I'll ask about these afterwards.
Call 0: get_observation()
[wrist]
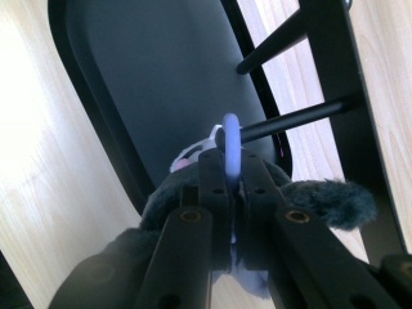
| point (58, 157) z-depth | 10.9 inches. |
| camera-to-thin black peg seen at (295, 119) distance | 3.8 inches. |
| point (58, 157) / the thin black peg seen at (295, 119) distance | 10.0 inches. |
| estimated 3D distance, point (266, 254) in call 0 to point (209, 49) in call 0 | 8.8 inches. |
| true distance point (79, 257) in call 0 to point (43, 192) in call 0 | 3.2 inches. |
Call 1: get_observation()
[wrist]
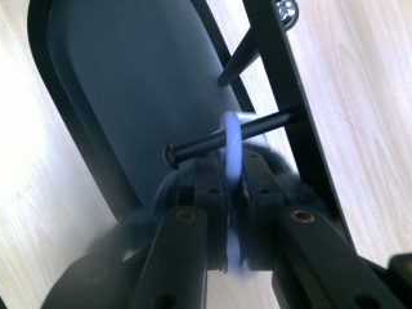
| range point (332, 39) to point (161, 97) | 6.8 inches. |
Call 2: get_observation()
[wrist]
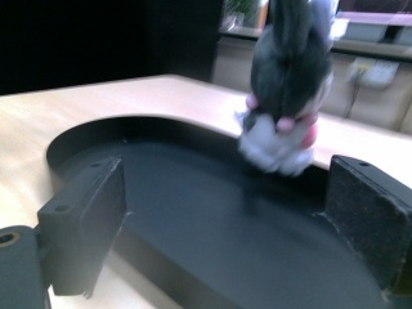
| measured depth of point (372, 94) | 49.1 inches. |
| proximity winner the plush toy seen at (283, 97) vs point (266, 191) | The plush toy seen at (283, 97). |
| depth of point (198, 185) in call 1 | 3.3 inches. |
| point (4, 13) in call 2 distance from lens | 24.3 inches. |
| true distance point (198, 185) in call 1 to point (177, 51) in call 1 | 8.2 inches. |
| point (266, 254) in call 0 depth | 3.0 inches. |
